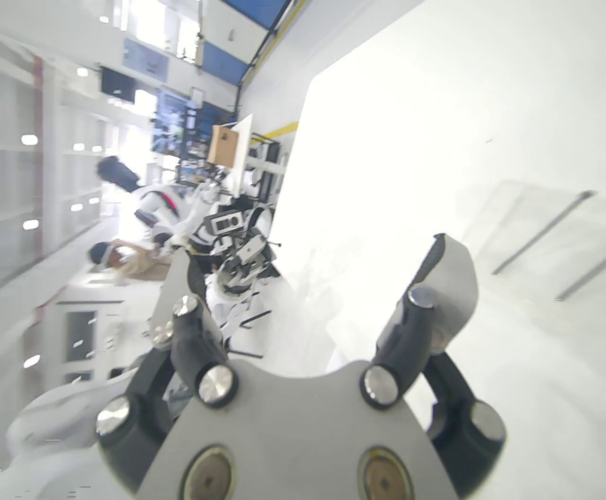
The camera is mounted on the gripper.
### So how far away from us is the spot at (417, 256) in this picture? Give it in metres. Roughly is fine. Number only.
0.29

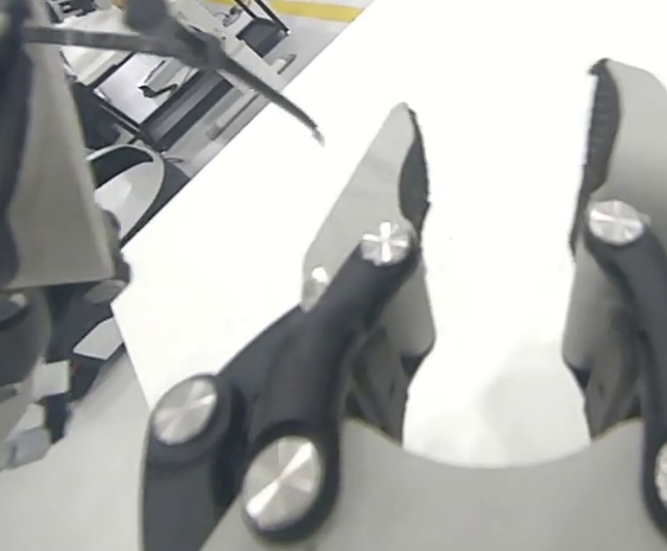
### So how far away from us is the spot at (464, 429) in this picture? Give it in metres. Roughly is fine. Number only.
0.28

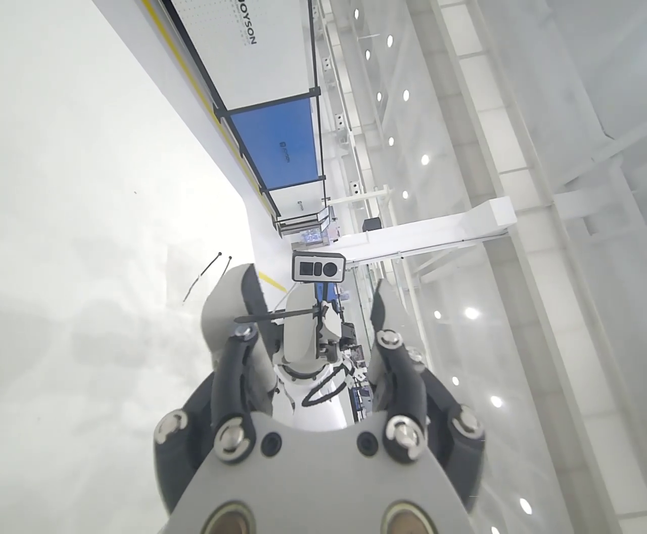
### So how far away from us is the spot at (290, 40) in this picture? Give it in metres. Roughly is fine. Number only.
1.38

